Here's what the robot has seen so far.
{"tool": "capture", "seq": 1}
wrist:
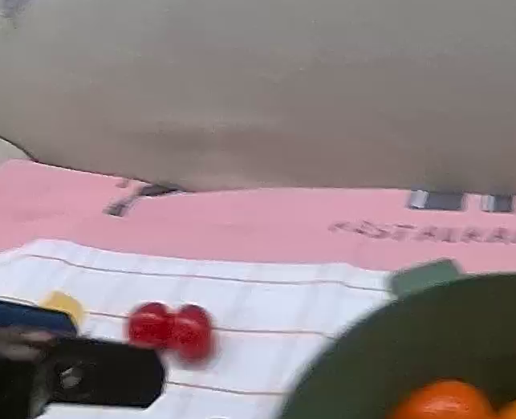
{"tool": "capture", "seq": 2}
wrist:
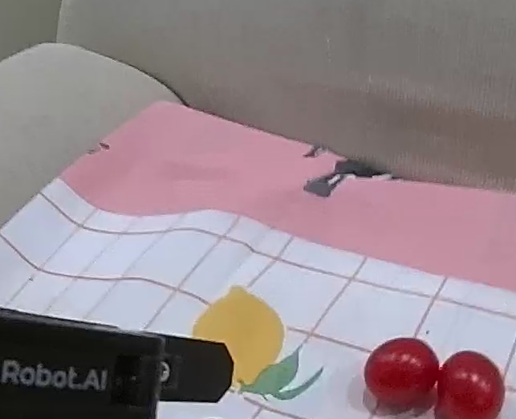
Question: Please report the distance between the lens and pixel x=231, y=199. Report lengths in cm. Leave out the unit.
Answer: 41.9

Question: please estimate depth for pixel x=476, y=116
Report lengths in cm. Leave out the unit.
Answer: 41.4

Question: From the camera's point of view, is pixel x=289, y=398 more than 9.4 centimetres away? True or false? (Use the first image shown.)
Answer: True

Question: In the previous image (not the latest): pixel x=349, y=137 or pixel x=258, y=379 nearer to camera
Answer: pixel x=258, y=379

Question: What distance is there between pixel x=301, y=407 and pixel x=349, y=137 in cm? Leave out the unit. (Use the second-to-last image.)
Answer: 32.7

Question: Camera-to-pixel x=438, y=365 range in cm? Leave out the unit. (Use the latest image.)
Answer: 24.5

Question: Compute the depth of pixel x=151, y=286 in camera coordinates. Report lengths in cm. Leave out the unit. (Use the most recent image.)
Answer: 35.2

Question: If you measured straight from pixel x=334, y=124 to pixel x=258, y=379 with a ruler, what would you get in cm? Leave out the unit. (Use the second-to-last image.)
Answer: 25.5

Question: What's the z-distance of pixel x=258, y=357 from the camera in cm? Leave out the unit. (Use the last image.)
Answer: 29.2

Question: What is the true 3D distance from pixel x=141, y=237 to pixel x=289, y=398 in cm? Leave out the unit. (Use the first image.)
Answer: 30.0

